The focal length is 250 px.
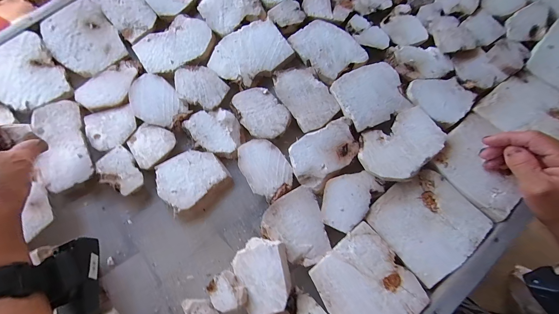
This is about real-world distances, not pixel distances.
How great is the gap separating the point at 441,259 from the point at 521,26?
14.42 inches

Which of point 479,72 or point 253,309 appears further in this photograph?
point 479,72

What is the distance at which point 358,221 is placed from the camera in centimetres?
30.8

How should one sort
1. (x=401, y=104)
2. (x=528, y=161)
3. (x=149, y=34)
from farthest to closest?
(x=149, y=34)
(x=401, y=104)
(x=528, y=161)

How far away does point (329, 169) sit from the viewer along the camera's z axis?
0.327m

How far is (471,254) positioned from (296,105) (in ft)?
0.901

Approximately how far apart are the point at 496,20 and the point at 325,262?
0.445 m

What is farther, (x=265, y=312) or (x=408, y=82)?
(x=408, y=82)

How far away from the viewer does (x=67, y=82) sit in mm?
370

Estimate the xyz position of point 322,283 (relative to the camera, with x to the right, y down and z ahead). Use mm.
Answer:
(50, 146, 292)

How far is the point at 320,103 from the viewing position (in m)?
0.344

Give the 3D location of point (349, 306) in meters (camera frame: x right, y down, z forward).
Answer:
(0.078, 0.167, 0.282)

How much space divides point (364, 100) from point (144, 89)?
1.015 feet

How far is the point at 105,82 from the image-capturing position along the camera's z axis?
0.368 m

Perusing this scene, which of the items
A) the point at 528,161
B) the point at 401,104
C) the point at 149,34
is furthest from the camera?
the point at 149,34

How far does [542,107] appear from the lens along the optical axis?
0.344 metres

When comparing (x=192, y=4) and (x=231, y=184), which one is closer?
(x=231, y=184)

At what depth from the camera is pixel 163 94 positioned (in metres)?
0.366

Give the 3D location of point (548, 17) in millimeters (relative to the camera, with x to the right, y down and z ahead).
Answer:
(405, -210, 381)

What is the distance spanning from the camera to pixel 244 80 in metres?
0.362

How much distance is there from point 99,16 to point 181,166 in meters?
0.277

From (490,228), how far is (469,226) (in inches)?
0.92

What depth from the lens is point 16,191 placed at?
23.7 centimetres
